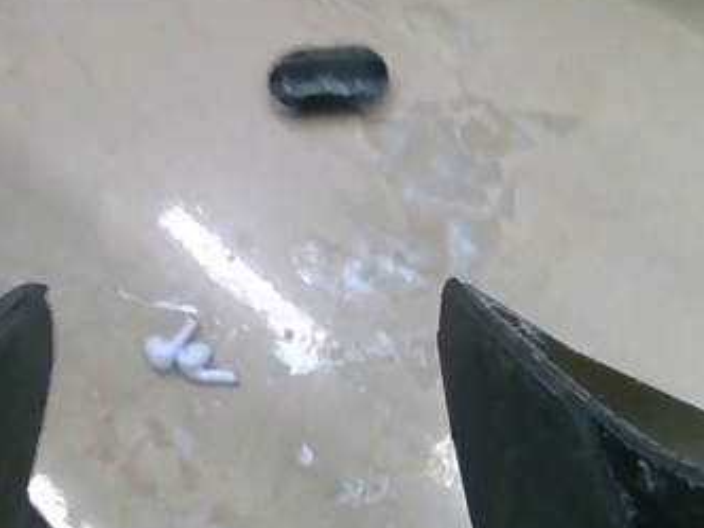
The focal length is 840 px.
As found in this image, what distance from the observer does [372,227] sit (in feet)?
1.46

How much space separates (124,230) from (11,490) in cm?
34.4

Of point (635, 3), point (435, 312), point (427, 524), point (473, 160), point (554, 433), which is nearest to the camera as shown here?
point (554, 433)

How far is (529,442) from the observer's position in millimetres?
104

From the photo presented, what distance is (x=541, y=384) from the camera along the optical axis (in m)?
0.10

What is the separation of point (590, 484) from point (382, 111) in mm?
399

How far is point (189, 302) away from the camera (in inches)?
17.05

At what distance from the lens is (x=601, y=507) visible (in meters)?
0.08

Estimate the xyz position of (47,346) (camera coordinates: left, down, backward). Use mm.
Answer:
(53, 14, -141)

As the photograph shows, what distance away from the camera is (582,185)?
0.45 m

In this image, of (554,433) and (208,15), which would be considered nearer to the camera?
(554,433)

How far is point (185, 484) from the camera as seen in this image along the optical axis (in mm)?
399

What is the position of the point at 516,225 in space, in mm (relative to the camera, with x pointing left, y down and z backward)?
(-83, -20, -441)

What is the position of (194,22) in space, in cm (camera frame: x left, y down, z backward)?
(9.8, -15.0, -50.1)

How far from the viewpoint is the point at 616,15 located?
48.7cm

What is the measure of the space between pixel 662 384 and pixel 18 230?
0.34 m

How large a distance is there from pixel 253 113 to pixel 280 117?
0.02 metres

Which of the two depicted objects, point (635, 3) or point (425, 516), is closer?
point (425, 516)

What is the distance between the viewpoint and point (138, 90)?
48.4 cm

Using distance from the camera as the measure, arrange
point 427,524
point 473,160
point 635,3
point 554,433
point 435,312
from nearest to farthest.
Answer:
point 554,433, point 427,524, point 435,312, point 473,160, point 635,3

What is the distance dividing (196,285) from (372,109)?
140 mm

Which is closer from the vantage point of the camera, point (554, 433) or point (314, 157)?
point (554, 433)

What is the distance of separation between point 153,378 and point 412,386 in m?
0.13
